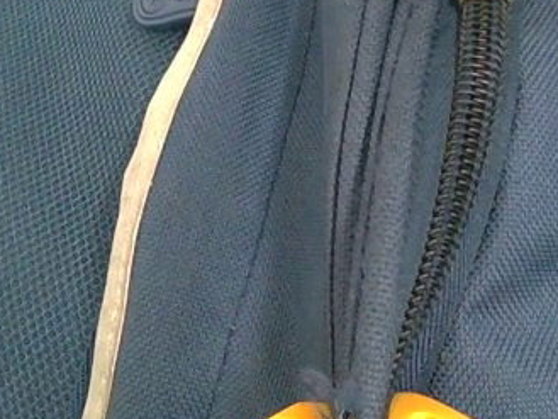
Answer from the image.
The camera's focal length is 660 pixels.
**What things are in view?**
There is blue-grey fabric, a dark zipper, pale piping, a dark tab at the top and two orange gripper tips.

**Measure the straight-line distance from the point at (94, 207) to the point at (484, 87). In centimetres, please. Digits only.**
8.3

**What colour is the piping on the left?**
The piping is beige.

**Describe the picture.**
A close-up of dark blue-grey woven fabric, likely a bag, with a black coil zipper on the right, pale piping on the left and orange gripper tips at the bottom edge.

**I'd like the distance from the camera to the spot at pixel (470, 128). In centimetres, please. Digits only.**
9.9

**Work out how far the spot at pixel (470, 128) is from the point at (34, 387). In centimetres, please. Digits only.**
9.5

